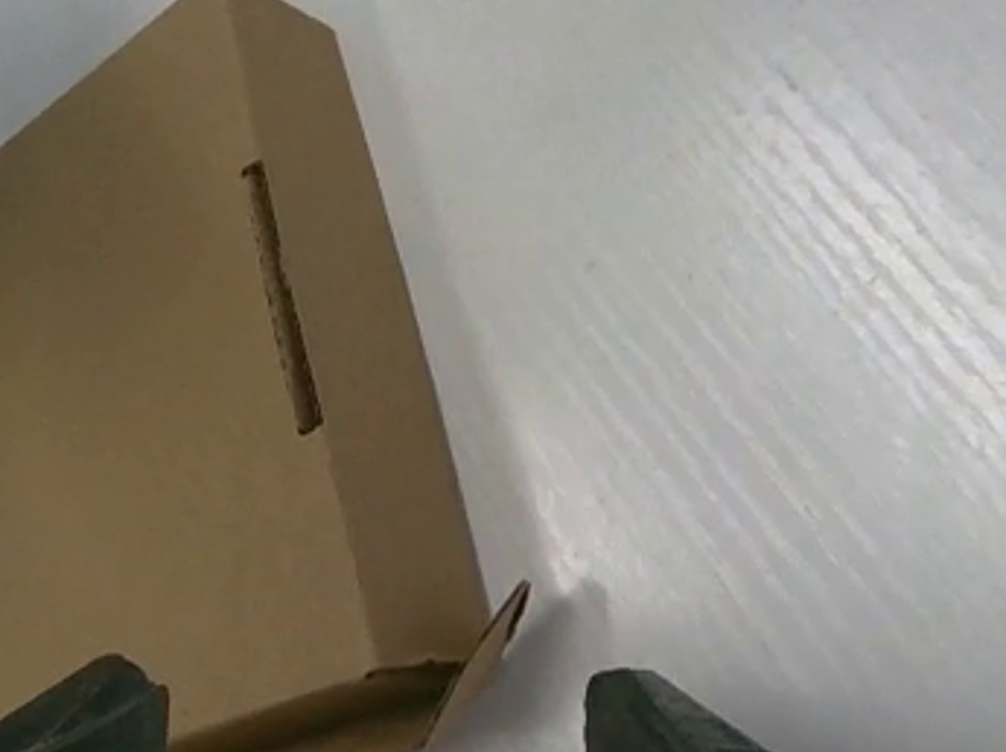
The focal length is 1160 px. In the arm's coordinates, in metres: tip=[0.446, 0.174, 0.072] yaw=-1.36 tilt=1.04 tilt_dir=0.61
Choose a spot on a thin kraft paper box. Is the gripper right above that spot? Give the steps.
Thin kraft paper box: pixel (115, 409)
Spot straight below the gripper: (579, 668)
Offset right in the picture ≈ -0.083 m
Offset up in the picture ≈ 0.047 m
Picture right, in the arm's axes = (cos(yaw), sin(yaw)) = (cos(-1.36), sin(-1.36)) = (0.209, -0.978)
Picture up, in the arm's axes = (-sin(yaw), cos(yaw)) = (0.978, 0.209)
Move = offset right · picture right + offset up · picture up = -0.083 · (0.209, -0.978) + 0.047 · (0.978, 0.209) = (0.029, 0.091) m
Target = tip + move = (0.446, 0.174) + (0.029, 0.091) = (0.475, 0.265) m
Length of the move = √(0.029² + 0.091²) = 0.096 m
Lined up (within 0.02 m)? 0.096 ≥ 0.02, so no
